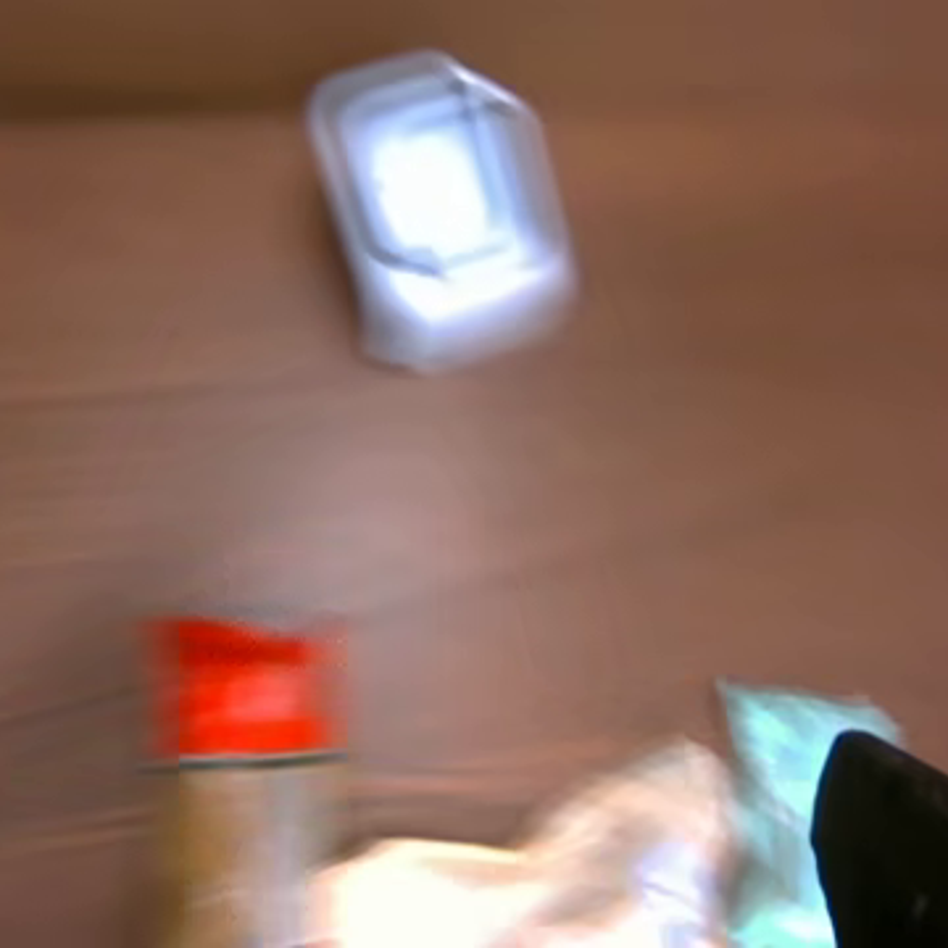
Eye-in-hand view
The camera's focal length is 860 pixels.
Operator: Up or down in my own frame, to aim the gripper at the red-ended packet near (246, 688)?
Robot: Down.
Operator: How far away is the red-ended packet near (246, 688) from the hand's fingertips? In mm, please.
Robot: 315 mm.
